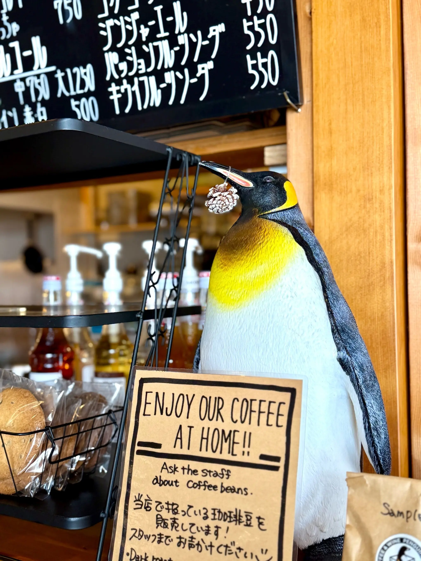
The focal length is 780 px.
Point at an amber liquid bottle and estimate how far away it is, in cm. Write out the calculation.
Pixel: (51, 342)
Endpoints: (50, 380), (51, 277)
Size in the image = √((51 - 50)² + (380 - 277)²) = 103 px
True size ≈ 21.6 cm
Depth = focal length · true size / size in the image = 780 · 21.6 / 103 = 163.6 cm
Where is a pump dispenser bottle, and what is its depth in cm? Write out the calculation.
Pixel: (115, 333)
Endpoints: (113, 242), (113, 381)
Size in the image = 381 - 242 = 139 px
True size ≈ 29.6 cm
Depth = focal length · true size / size in the image = 780 · 29.6 / 139 = 166.1 cm
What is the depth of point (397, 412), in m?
1.272
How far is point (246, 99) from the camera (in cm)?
138.3
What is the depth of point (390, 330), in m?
1.271
